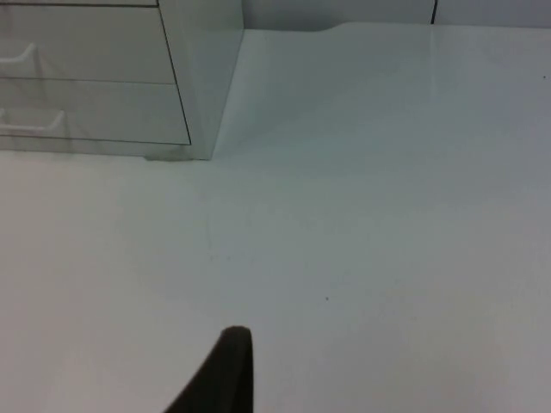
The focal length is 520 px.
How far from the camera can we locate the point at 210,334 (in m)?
0.437

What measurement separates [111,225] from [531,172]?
1.394 feet

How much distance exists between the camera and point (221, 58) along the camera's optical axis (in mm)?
606

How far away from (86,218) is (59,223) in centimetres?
2.6

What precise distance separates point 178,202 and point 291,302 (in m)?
0.166

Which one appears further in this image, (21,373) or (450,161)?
(450,161)

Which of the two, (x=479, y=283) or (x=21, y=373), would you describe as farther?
(x=479, y=283)

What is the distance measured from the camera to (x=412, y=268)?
46.9 cm

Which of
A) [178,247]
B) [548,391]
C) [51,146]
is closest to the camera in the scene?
[548,391]

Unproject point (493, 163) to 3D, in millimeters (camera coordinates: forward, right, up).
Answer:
(547, 227, 60)

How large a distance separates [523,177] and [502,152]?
0.129ft

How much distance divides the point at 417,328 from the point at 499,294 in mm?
80

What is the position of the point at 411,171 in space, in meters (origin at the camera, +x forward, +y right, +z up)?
(0.547, 0.143, 0.052)

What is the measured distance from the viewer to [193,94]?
50.4 centimetres

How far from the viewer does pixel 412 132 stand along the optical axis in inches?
23.06

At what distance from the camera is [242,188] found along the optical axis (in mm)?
544

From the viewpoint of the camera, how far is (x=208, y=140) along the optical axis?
56.2 centimetres

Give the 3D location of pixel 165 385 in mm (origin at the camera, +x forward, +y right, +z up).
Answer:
(411, -85, -128)

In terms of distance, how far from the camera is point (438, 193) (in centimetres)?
52.6

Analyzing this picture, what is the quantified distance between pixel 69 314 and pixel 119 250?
7.4cm

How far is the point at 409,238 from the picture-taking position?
1.610ft

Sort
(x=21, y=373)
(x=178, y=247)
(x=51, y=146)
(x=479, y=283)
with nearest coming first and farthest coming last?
1. (x=21, y=373)
2. (x=479, y=283)
3. (x=178, y=247)
4. (x=51, y=146)
